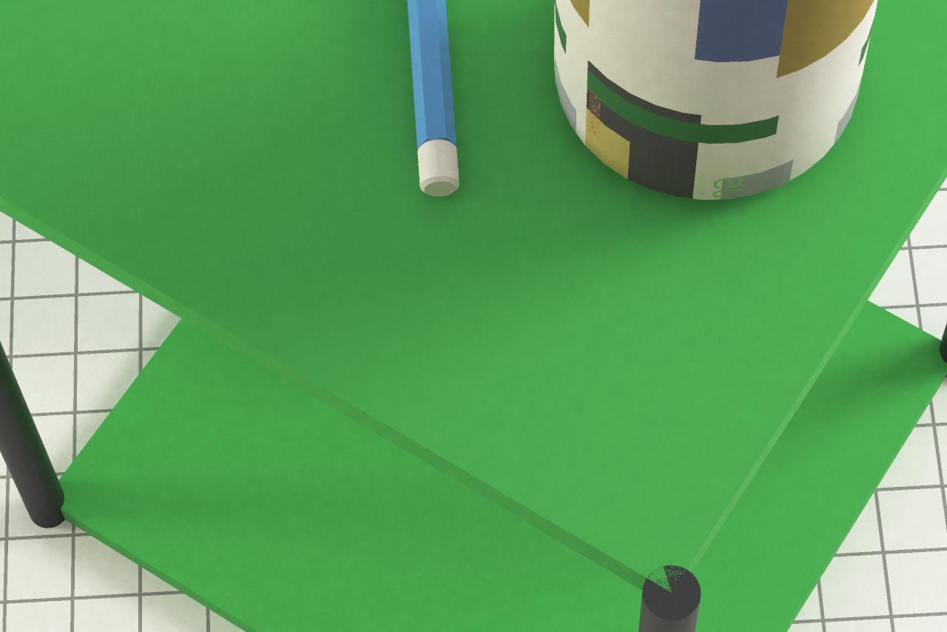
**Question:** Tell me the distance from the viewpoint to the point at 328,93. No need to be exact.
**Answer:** 0.72 m

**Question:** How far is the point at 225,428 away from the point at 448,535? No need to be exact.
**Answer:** 0.09 m

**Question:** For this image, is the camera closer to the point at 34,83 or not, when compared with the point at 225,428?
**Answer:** Yes

